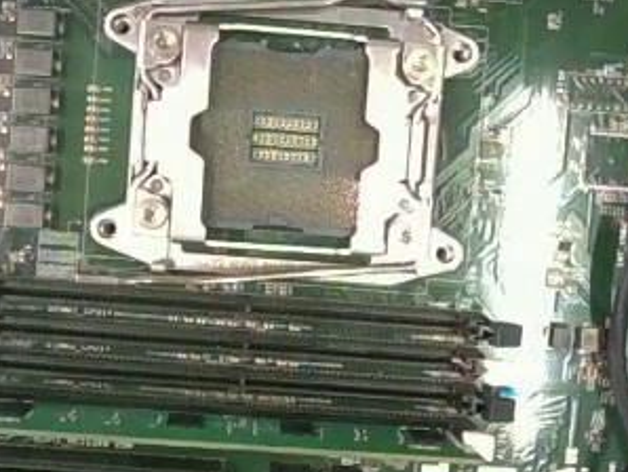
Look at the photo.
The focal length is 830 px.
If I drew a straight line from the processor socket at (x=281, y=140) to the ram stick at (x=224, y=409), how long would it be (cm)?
~7.7cm
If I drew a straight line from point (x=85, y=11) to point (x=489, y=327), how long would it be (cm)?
~14.0cm
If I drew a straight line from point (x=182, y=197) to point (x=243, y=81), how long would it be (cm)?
~3.6cm
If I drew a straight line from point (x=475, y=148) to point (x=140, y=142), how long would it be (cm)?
~9.3cm
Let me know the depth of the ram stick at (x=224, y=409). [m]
~0.232m
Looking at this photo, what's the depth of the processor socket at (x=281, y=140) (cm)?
~22.8cm
